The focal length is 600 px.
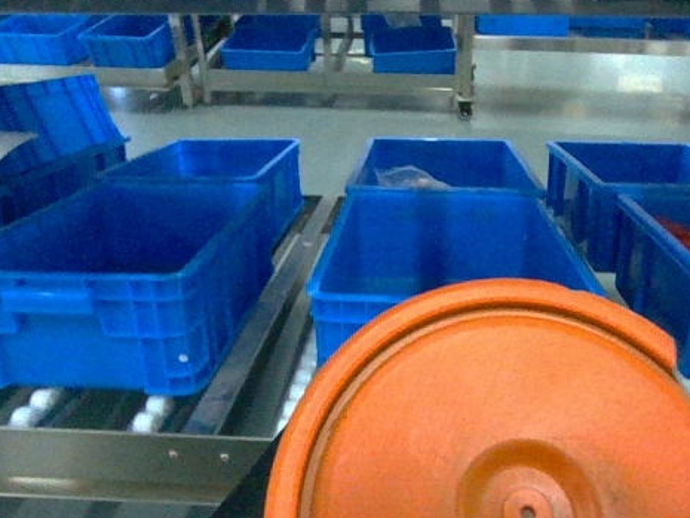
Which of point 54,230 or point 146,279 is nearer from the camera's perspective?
point 146,279

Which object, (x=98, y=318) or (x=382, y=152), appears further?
(x=382, y=152)

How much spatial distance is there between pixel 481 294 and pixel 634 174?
4.988ft

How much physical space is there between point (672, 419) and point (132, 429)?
730 mm

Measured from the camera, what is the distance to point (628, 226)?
0.928 metres

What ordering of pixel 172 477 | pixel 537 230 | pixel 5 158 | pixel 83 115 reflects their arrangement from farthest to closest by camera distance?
pixel 83 115 → pixel 5 158 → pixel 537 230 → pixel 172 477

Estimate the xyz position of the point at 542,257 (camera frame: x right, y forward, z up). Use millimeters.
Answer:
(292, 862, 2)

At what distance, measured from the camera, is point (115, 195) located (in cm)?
110.3

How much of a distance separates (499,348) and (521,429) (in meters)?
0.012

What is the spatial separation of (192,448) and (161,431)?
0.260 feet

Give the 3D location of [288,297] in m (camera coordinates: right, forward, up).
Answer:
(-0.093, 1.017, -0.066)

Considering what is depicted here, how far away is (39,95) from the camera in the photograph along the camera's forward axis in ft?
4.153

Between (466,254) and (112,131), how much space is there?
3.078 ft

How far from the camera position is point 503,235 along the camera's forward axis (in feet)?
3.316

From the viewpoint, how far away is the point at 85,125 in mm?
1394

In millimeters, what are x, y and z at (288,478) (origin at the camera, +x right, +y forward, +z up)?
(-6, 69, -25)

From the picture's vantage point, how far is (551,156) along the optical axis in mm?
1375

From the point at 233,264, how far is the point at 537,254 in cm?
45.6

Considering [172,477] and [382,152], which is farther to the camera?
[382,152]

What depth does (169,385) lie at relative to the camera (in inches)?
29.17

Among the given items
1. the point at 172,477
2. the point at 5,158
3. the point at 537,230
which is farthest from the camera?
the point at 5,158

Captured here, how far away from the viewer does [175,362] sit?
733mm

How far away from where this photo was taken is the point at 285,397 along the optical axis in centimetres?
76.0
